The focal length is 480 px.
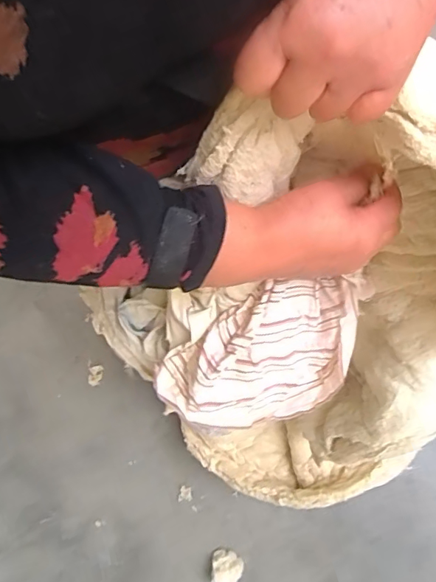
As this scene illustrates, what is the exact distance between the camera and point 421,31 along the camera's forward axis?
228 mm

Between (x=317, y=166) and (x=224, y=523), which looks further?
(x=224, y=523)

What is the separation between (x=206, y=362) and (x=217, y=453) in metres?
0.632

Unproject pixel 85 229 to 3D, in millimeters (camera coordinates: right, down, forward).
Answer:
(-82, -39, 302)

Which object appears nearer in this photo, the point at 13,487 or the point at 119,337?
the point at 119,337

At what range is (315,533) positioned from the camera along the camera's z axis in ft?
3.711

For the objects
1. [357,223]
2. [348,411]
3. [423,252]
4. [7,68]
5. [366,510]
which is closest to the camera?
[7,68]

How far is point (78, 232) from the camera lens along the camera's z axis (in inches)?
11.85

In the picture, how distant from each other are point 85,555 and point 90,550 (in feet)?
0.047

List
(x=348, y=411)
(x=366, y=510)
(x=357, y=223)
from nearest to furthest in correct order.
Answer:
(x=357, y=223)
(x=348, y=411)
(x=366, y=510)

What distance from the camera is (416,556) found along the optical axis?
110.6cm

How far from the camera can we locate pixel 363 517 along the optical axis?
1.132 metres

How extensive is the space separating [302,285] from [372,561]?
896 millimetres

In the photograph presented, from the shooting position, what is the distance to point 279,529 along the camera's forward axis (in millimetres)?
1140

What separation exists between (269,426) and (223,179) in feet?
2.572

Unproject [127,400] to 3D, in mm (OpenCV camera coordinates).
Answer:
(-216, 262, 1226)

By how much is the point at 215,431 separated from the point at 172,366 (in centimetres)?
50.5

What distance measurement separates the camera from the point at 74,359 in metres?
1.254

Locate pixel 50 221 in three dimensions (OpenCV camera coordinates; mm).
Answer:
(-100, -43, 294)

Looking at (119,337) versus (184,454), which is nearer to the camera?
(119,337)

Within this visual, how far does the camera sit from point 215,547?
1.142 m

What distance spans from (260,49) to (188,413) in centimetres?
38.8

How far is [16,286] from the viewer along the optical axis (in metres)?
1.244
